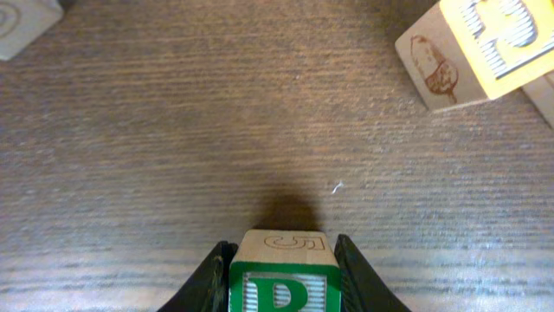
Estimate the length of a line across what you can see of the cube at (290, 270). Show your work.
Actual span ≈ 2.9 cm
Edges: (229, 270), (339, 270)
Apparent span = 339 - 229 = 110 px
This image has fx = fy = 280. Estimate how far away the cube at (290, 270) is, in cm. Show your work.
Distance from the camera = focal length * actual span / apparent span = 280 * 2.9 / 110 = 7.4 cm
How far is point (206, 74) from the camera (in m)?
0.108
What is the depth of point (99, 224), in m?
0.111
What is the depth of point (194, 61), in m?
0.107
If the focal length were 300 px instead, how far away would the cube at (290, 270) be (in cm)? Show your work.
Distance from the camera = focal length * actual span / apparent span = 300 * 2.9 / 110 = 7.9 cm
